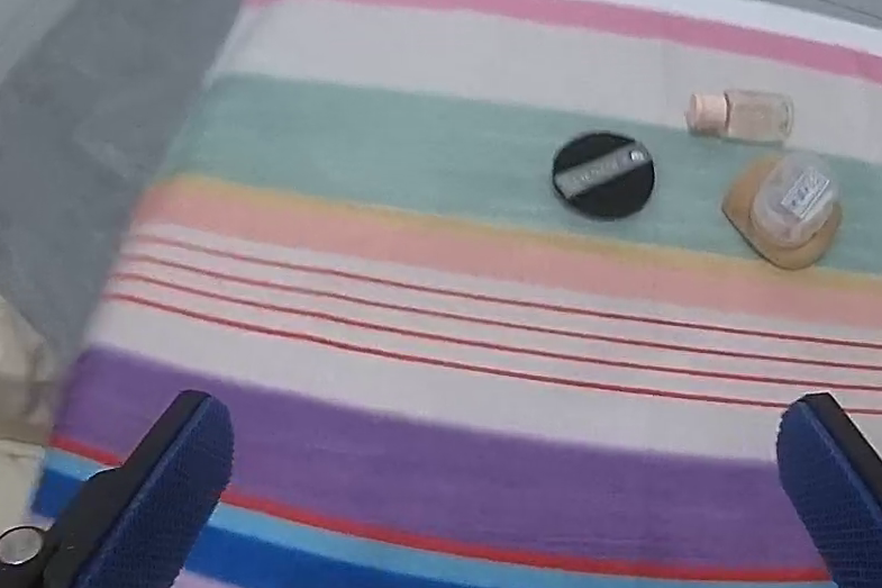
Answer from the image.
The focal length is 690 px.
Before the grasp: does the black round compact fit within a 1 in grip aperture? no
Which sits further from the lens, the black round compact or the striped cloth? the black round compact
